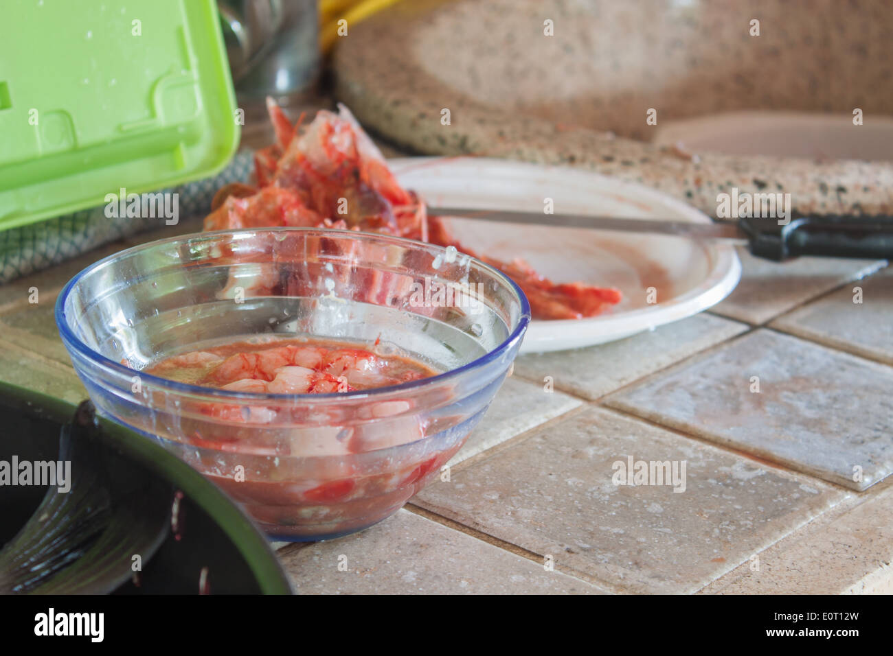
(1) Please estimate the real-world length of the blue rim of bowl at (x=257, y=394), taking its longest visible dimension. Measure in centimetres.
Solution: 12.5 cm.
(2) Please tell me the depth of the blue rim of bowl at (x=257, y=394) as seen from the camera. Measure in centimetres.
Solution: 37.7 cm.
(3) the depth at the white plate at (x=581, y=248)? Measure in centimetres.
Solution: 65.1 cm.
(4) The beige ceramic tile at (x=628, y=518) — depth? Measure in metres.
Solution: 0.448 m.
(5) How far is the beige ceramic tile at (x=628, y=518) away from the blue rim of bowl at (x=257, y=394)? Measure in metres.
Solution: 0.131 m.
